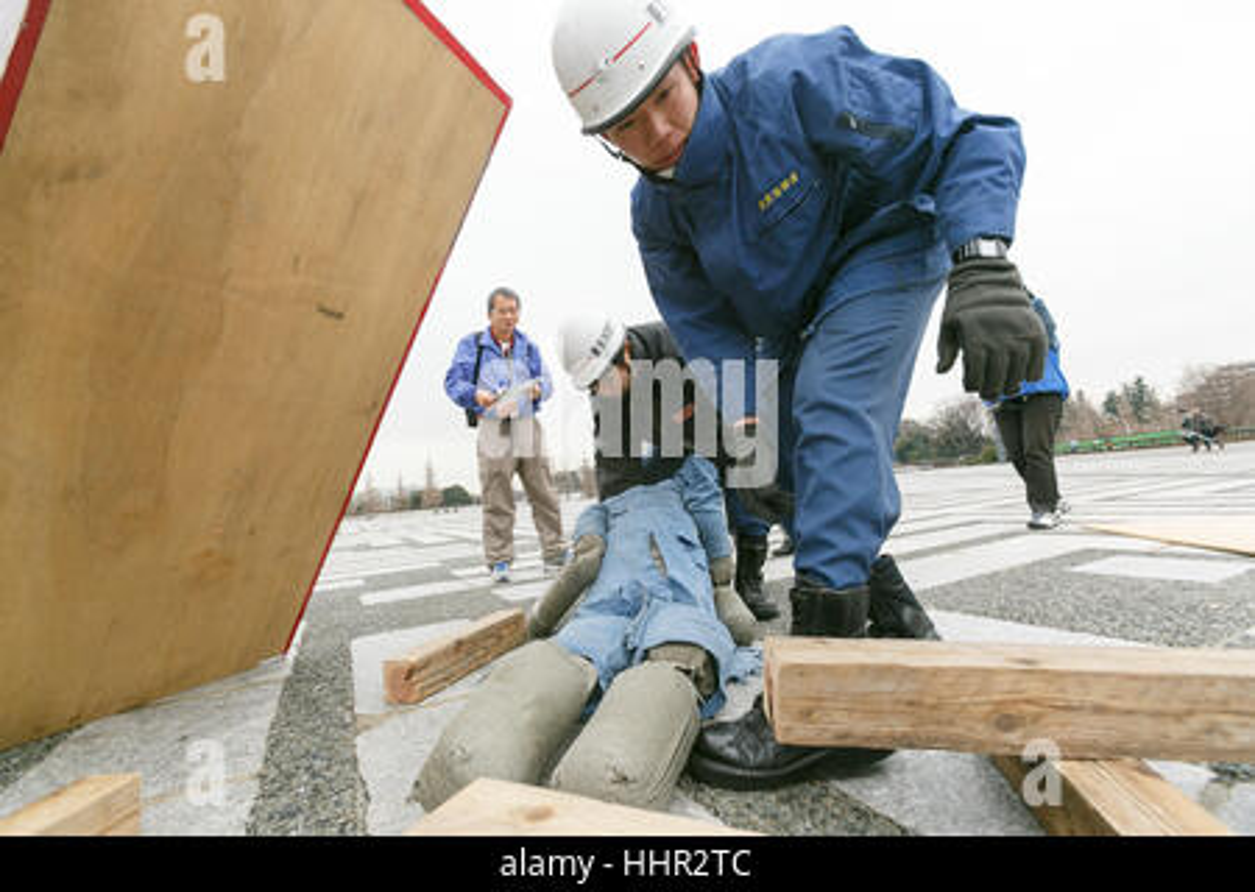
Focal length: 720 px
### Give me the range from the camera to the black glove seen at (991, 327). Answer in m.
Around 1.056 metres.

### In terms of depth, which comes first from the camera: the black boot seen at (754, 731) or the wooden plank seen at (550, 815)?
The wooden plank.

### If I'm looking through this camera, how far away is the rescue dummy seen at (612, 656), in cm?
Around 114.5 centimetres.

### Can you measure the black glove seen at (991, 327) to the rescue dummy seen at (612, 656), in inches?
Around 30.0 inches.

